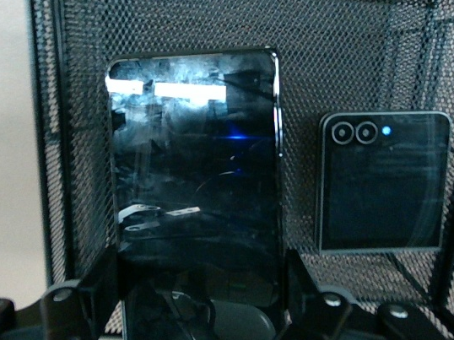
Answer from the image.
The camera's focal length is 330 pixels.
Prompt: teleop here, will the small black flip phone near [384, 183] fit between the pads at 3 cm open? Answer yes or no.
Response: no

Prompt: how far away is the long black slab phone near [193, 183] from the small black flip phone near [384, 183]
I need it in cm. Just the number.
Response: 11.0

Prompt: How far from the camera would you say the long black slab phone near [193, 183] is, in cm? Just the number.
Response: 13.9

